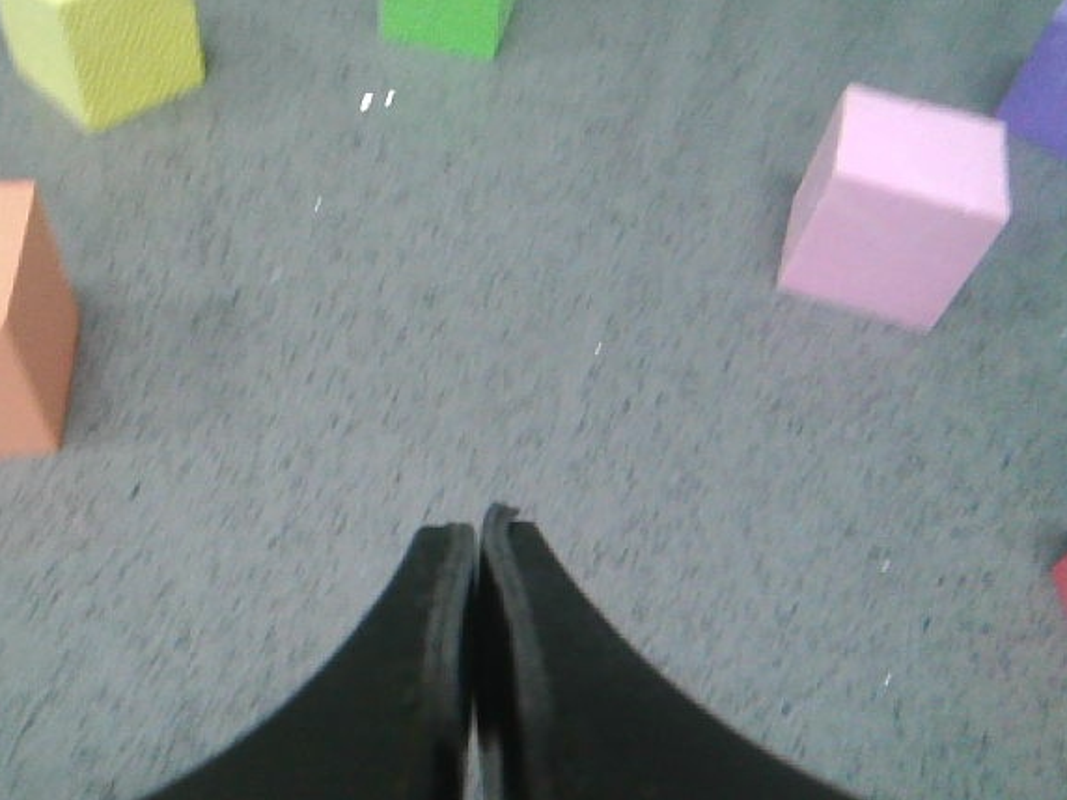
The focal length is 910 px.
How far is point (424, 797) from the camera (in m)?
0.063
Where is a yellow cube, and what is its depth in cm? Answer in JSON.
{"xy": [103, 36], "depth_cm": 38.1}
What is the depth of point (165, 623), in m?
0.267
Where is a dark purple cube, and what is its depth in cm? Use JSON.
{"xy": [1036, 110], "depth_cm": 45.4}
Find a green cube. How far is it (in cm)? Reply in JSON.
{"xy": [446, 8], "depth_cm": 45.2}
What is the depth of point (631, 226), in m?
0.397
